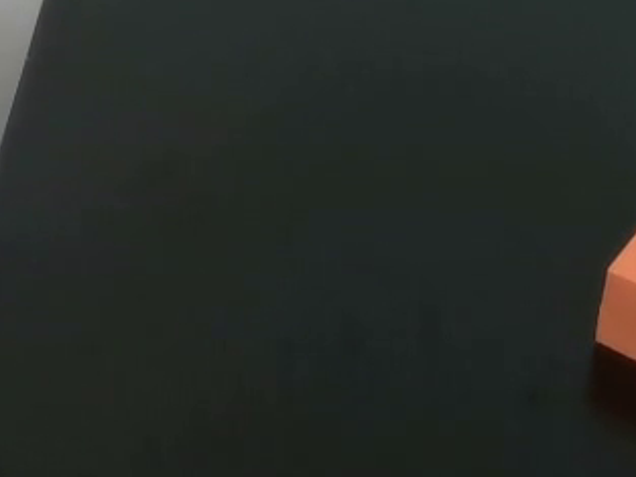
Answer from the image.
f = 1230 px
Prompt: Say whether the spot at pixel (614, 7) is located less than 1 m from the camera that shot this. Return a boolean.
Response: True

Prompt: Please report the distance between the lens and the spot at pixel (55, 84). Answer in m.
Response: Approximately 0.578 m.

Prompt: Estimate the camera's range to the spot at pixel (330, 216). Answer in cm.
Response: Approximately 50.3 cm.

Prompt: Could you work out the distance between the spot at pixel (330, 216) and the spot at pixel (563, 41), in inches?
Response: Approximately 6.9 in.

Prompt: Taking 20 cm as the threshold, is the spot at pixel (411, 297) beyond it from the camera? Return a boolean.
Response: True

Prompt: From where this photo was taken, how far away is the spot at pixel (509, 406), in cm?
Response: Approximately 42.5 cm.

